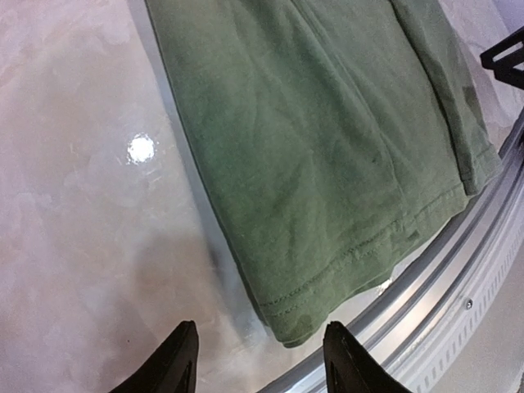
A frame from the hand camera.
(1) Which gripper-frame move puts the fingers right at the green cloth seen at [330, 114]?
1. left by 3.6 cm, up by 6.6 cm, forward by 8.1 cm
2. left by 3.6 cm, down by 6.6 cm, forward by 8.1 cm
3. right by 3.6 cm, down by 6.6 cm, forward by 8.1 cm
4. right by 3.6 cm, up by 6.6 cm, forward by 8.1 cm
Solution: 4
